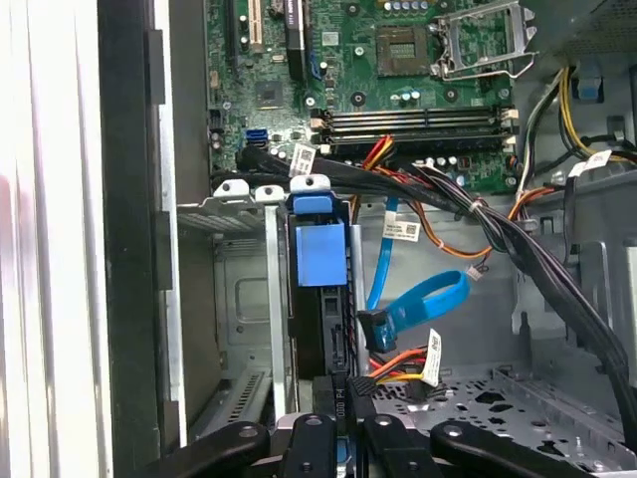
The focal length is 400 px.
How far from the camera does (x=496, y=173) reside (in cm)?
31.7

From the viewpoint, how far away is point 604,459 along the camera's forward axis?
18.9 centimetres

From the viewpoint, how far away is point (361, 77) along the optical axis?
1.046 feet

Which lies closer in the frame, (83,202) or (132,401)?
(132,401)

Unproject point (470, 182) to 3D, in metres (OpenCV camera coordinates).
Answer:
(0.124, -0.049, 0.316)

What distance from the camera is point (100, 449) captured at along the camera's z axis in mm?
324

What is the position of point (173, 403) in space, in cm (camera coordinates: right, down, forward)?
(-5.7, 6.5, 15.8)

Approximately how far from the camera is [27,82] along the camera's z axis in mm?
333

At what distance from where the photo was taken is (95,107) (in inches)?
13.15

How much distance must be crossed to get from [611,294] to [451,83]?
0.639 feet

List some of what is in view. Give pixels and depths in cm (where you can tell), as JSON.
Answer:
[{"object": "disk", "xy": [320, 256], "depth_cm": 17.2}, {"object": "black plug", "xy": [338, 396]}, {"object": "motherboard", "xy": [398, 90], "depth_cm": 31.8}]

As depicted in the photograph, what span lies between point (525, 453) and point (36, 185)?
385 mm

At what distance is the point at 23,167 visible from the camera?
1.087ft

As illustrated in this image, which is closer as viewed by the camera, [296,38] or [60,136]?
[296,38]

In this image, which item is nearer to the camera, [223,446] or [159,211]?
[223,446]

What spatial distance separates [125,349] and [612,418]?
0.867 feet

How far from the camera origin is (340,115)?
12.16 inches

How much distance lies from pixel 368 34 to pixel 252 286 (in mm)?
227
